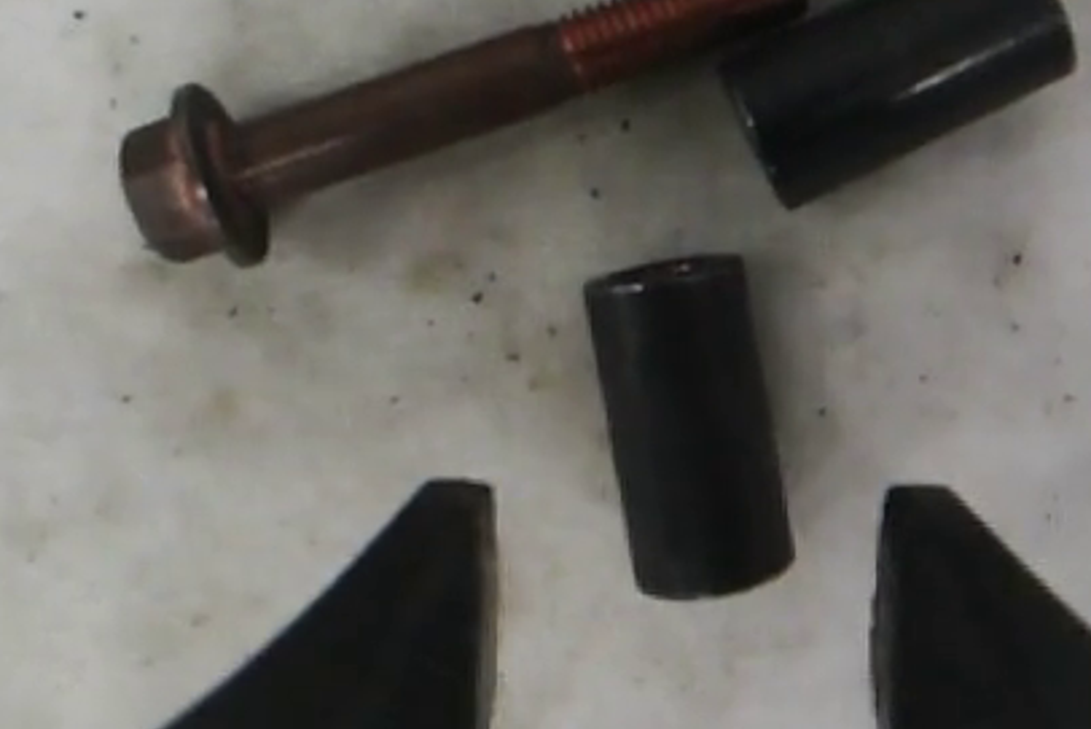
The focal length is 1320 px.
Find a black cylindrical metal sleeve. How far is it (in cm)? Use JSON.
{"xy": [673, 324], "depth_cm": 13.0}
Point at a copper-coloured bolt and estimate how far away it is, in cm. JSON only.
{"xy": [208, 176], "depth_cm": 13.5}
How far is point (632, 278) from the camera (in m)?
0.14
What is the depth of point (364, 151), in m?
0.14
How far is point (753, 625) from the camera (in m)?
0.15
